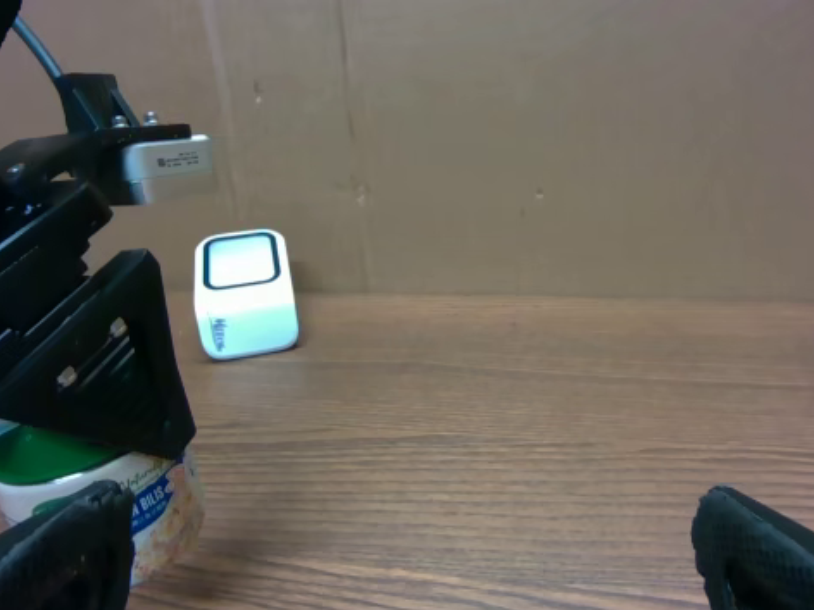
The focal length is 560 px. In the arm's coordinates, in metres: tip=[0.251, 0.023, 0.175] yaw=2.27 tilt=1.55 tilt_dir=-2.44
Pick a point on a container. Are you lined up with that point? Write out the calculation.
Container: pixel (40, 464)
Spot straight below the gripper: below the image
Gap right in the image ≈ -0.134 m
Gap up in the image ≈ 0.075 m
Image right, in the arm's axes = (cos(yaw), sin(yaw)) = (cos(2.27), sin(2.27)) = (-0.644, 0.765)
Image up, in the arm's axes = (-sin(yaw), cos(yaw)) = (-0.765, -0.644)
Move = gap right × image right + gap up × image up = -0.134 × (-0.644, 0.765) + 0.075 × (-0.765, -0.644) = (0.029, -0.151) m
New position = tip + move = (0.251, 0.023) + (0.029, -0.151) = (0.280, -0.128) m
Length of the move = √(0.029² + (-0.151)²) = 0.154 m
Lined up (within 0.02 m)? 0.154 ≥ 0.02, so no
